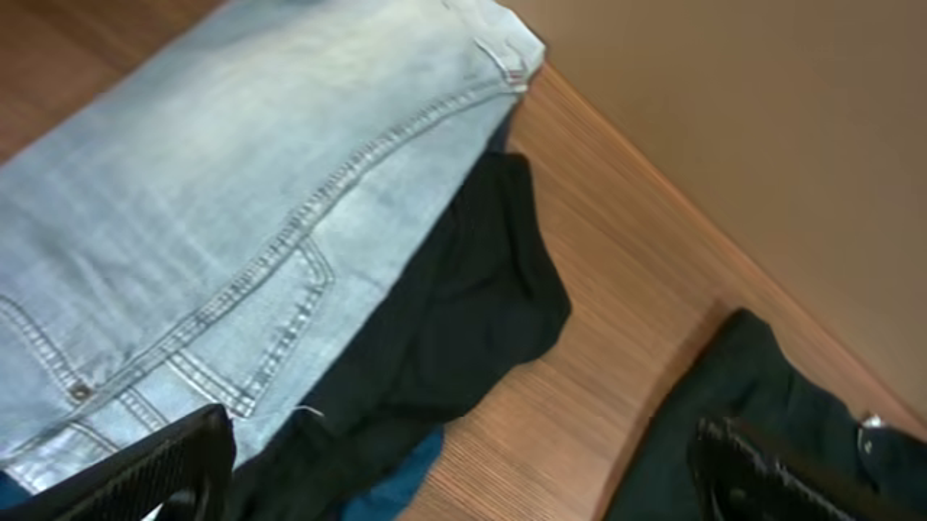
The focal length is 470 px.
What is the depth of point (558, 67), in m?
0.471
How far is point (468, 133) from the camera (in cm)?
33.6
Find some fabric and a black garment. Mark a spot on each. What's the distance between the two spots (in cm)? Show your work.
Fabric: at (220, 209), depth ≈ 30.0 cm
Black garment: at (468, 319), depth ≈ 32.6 cm
Offset across the image ≈ 17.5 cm
Depth offset = 32.6 - 30.0 = 2.6 cm
Total distance = sqrt(offset across the image^2 + depth offset^2) = sqrt(17.5^2 + 2.6^2) = 17.7 cm
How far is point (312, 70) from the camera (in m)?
0.328
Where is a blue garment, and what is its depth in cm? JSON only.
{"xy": [387, 498], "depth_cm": 33.9}
